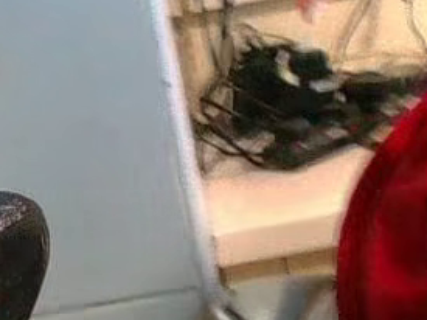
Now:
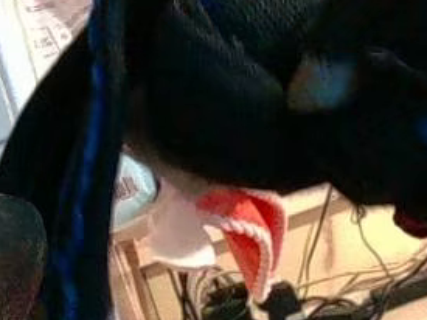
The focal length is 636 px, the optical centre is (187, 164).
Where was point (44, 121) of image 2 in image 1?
moved
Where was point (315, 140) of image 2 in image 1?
moved
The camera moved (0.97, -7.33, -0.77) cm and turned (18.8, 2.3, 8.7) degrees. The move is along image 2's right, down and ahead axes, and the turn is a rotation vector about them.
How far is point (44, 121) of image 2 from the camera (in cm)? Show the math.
Match in image 1: it moved, so can't triangulate
Depth by eye ≈ 11.0 cm
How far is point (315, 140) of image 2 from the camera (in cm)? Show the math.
Match in image 1: it moved, so can't triangulate
Depth by eye ≈ 8.8 cm
